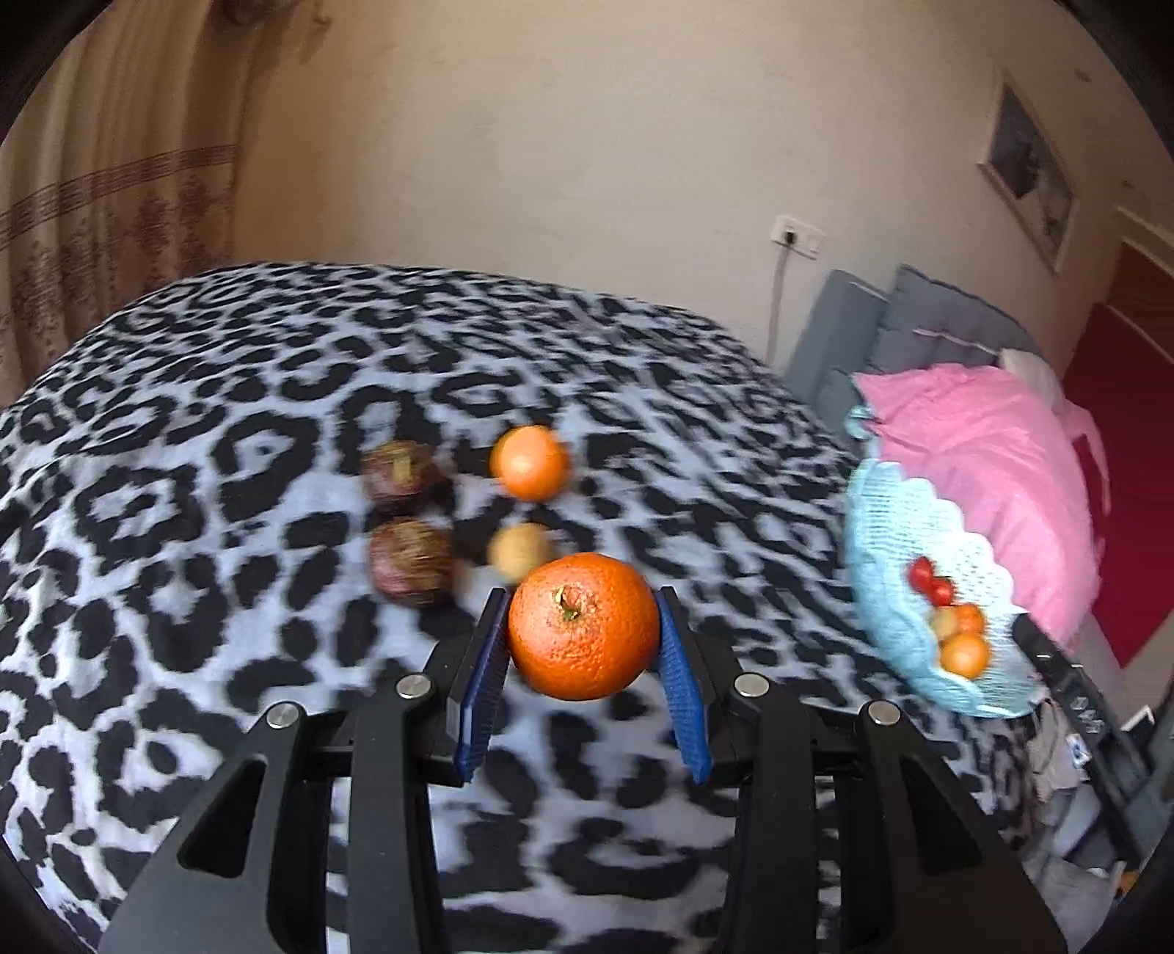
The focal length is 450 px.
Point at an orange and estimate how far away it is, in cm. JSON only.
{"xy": [585, 621], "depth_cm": 9.8}
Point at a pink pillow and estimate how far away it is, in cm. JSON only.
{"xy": [939, 442], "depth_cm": 92.7}
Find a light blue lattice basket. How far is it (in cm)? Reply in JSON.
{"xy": [899, 521], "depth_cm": 29.9}
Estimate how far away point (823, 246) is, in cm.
109.5
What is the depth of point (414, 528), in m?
0.18
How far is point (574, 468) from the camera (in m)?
0.27
